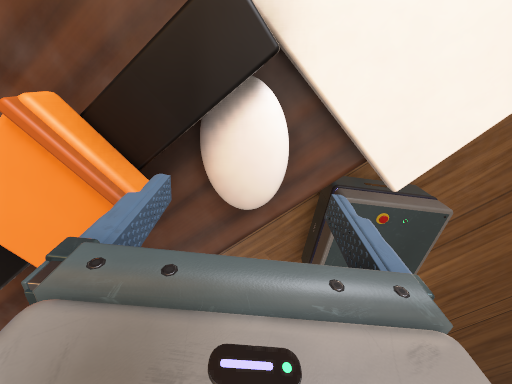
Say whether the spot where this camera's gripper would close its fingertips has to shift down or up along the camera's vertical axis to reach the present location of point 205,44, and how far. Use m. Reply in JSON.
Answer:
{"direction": "up", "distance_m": 0.105}

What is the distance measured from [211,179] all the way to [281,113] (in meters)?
0.098

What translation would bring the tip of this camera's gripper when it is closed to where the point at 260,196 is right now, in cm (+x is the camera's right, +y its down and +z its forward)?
(0.8, 0.1, 7.8)

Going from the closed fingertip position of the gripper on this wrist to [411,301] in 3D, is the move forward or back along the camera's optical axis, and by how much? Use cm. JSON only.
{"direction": "back", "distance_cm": 9.5}

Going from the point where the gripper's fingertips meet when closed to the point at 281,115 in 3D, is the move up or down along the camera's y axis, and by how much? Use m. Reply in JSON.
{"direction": "up", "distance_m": 0.071}

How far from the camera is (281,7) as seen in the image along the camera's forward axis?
0.179m

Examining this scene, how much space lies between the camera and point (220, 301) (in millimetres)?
61

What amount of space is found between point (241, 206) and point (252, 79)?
0.127m

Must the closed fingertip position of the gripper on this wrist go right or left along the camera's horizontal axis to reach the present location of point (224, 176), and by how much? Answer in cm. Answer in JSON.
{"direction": "left", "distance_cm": 2.8}

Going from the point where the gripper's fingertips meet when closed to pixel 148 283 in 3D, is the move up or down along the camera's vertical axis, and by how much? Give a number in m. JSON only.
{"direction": "down", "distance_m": 0.021}

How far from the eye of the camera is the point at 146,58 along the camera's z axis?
0.163 meters

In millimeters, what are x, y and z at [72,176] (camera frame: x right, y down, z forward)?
(-132, -11, 166)

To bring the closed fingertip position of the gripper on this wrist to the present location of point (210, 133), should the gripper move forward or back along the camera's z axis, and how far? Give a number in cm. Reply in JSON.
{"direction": "forward", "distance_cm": 5.1}

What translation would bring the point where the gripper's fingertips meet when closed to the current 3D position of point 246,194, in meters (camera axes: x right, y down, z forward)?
(-0.006, -0.001, 0.077)

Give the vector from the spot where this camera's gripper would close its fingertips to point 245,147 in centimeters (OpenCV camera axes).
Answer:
(-0.6, -4.4, 4.7)

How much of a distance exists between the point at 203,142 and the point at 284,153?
7.9cm

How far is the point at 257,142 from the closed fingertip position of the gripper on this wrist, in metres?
0.066

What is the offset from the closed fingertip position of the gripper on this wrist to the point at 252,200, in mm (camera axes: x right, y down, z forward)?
(0, 5, 82)

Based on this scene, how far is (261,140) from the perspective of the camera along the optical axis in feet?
0.681

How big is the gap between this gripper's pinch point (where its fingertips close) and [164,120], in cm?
9.3
